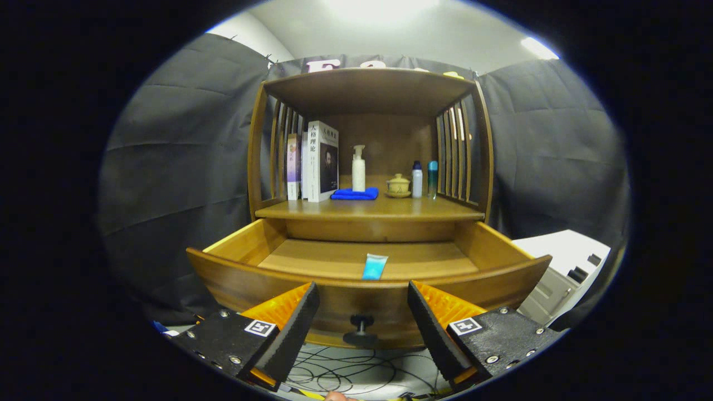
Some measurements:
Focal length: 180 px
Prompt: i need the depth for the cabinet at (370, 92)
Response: 0.427 meters

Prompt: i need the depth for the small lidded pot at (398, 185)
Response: 0.572 meters

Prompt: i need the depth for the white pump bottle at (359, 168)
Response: 0.589 meters

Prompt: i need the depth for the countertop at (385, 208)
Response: 0.428 meters

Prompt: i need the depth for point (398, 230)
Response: 0.463 meters

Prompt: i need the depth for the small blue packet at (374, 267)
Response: 0.351 meters

